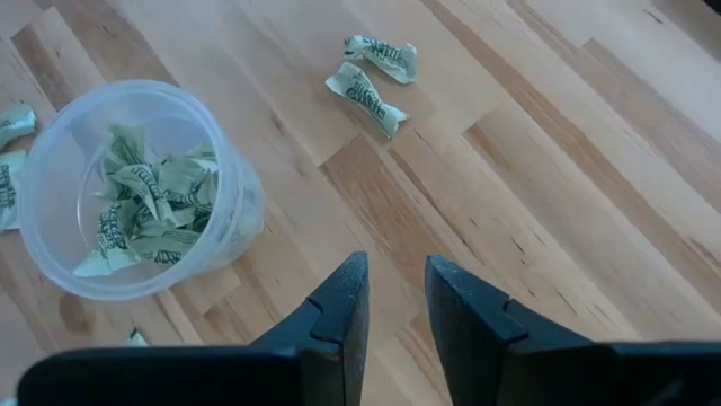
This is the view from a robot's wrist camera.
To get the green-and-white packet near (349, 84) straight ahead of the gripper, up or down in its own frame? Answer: Go up.
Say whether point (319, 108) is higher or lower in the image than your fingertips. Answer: In the image, point (319, 108) appears higher than the fingertips.
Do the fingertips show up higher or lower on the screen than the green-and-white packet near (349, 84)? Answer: In the picture, the fingertips appear lower than the green-and-white packet near (349, 84).
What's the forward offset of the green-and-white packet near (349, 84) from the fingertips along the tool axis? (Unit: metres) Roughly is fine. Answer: Roughly 0.17 m ahead of the tips.
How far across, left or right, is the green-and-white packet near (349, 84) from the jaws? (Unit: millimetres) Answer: 23 mm to the left, more or less.
